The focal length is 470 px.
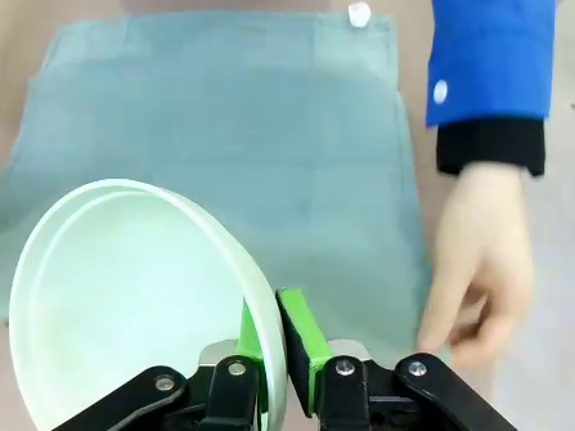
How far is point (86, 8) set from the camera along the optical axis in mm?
499

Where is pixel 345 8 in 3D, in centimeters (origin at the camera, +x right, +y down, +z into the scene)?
(6.6, -22.9, 48.2)

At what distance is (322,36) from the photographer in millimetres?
477

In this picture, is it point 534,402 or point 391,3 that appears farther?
point 534,402

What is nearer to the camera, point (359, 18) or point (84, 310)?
point (84, 310)

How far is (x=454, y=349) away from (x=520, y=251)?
9.0 cm

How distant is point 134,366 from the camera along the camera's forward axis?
0.18 meters

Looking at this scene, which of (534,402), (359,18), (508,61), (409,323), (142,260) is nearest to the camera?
(142,260)

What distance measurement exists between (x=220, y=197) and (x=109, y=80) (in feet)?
0.60

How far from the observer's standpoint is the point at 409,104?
46.2 centimetres

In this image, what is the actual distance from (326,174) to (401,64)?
0.485 feet

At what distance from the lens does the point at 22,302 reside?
0.17 m

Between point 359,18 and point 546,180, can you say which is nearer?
point 359,18

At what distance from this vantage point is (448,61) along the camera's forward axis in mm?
294

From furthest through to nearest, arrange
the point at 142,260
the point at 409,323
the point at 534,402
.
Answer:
1. the point at 534,402
2. the point at 409,323
3. the point at 142,260

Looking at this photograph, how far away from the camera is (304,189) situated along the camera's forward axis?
448 mm

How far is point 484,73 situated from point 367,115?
0.18 m

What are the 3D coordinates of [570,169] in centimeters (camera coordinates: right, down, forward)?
(93.0, -14.1, 133.6)

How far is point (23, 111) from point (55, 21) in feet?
0.40

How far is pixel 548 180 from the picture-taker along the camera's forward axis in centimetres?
133.6

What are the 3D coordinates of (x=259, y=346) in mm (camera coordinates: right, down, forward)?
(-7, 35, 121)

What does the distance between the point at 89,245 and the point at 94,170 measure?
1.031 feet

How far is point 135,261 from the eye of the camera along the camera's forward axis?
0.567 ft
